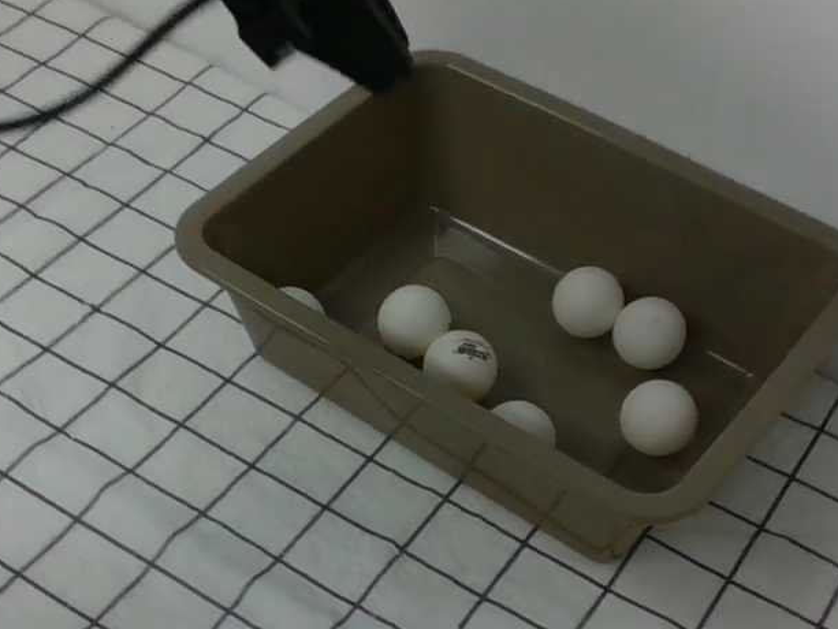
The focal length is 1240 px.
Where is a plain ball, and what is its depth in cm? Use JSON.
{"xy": [659, 412], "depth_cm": 64.6}
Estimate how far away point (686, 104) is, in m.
0.667
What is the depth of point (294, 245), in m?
0.708
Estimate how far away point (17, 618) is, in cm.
59.3
